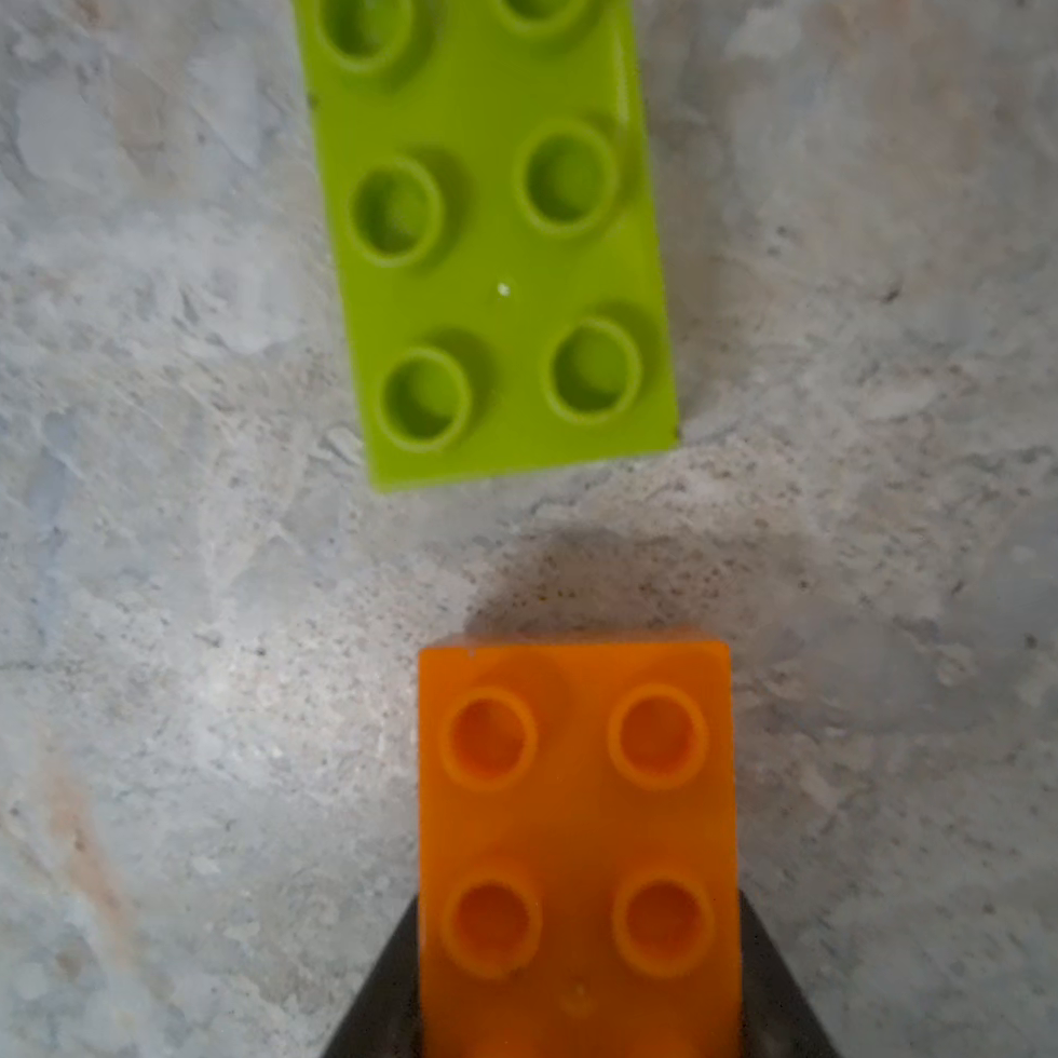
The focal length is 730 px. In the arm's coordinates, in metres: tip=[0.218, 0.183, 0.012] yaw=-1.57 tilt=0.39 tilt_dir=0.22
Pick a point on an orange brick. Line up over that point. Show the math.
Orange brick: at (573, 783)
Spot straight below the gripper: (571, 919)
Gap right in the picture ≈ 0.001 m
Gap up in the picture ≈ 0.026 m
Picture right, in the arm's axes = (cos(yaw), sin(yaw)) = (cos(-1.57), sin(-1.57)) = (0.001, -1.000)
Picture up, in the arm's axes = (-sin(yaw), cos(yaw)) = (1.000, 0.001)
Move = gap right × picture right + gap up × picture up = 0.001 × (0.001, -1.000) + 0.026 × (1.000, 0.001) = (0.026, -0.001) m
New position = tip + move = (0.218, 0.183) + (0.026, -0.001) = (0.244, 0.182) m
Length of the move = √(0.026² + (-0.001)²) = 0.026 m
Lined up before the move (within 0.02 m)? 0.026 ≥ 0.02, so no
